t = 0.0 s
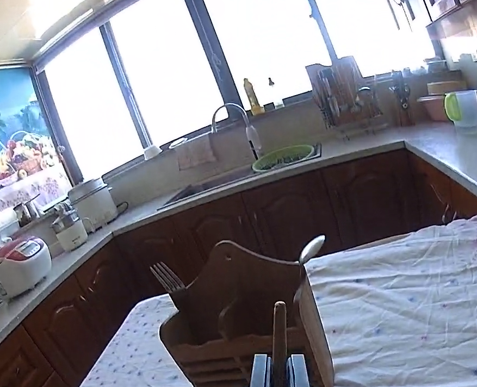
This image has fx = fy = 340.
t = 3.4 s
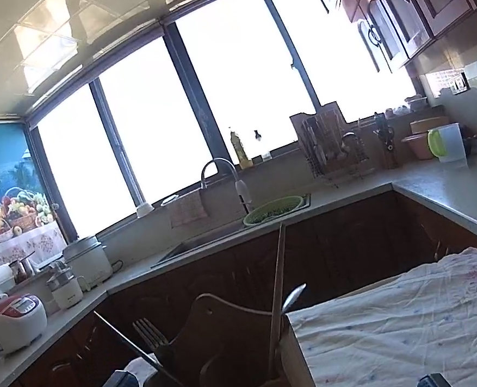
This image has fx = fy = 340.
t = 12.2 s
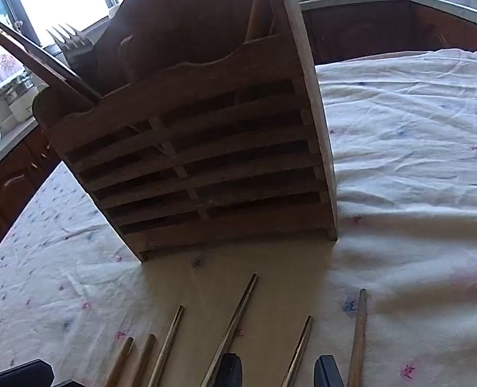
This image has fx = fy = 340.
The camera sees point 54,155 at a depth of 4 ft.
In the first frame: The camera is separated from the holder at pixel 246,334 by 1 ft.
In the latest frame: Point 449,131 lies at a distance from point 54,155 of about 5 ft.
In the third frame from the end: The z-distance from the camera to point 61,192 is 7 ft.
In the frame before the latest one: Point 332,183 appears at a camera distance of 5 ft.
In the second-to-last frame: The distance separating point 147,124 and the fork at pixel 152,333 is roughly 7 ft.
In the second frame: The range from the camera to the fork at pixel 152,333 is 1 ft.
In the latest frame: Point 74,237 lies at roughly 1 ft from the camera.
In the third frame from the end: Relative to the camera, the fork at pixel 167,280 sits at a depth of 1 ft.
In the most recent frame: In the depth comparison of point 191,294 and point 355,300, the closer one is point 355,300.
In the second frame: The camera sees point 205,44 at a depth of 7 ft.
